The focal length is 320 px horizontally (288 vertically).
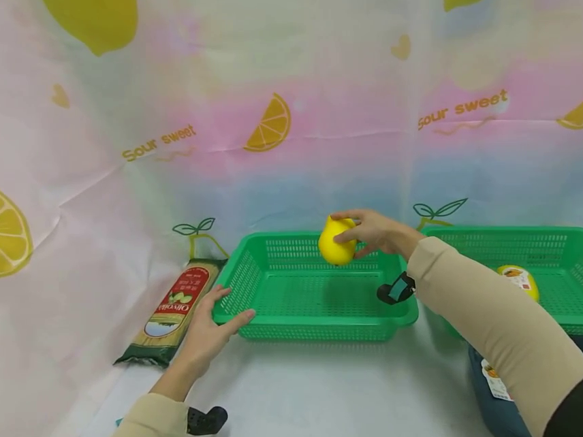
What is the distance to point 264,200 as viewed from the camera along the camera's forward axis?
2.211 ft

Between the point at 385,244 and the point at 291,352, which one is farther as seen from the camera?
the point at 291,352

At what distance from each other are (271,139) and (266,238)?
225mm

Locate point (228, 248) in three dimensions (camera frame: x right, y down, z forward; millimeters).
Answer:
(-144, 77, 769)

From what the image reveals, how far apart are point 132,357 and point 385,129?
2.006ft

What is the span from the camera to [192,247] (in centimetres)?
78.1

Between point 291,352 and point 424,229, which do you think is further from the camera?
point 424,229

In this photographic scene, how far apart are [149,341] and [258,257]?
10.11 inches

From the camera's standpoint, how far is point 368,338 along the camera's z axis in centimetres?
52.7

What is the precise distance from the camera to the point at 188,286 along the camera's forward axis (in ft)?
2.257

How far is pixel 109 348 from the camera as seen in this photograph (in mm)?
550

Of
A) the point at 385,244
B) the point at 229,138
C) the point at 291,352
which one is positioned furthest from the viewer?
the point at 229,138

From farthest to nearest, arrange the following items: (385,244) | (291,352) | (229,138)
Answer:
(229,138) → (291,352) → (385,244)

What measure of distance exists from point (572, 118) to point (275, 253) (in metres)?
0.603

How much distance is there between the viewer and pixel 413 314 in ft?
1.493

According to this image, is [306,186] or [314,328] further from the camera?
[306,186]

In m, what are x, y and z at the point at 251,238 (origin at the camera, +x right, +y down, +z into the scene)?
(-0.082, 0.045, 0.676)

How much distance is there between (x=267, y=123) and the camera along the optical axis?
23.36 inches

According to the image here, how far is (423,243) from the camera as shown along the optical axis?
0.370m

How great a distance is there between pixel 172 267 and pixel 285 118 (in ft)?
1.395

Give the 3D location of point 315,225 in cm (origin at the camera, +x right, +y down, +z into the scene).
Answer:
(5.3, 1.7, 68.8)

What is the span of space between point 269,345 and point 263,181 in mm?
339

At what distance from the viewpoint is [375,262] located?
68.1 centimetres
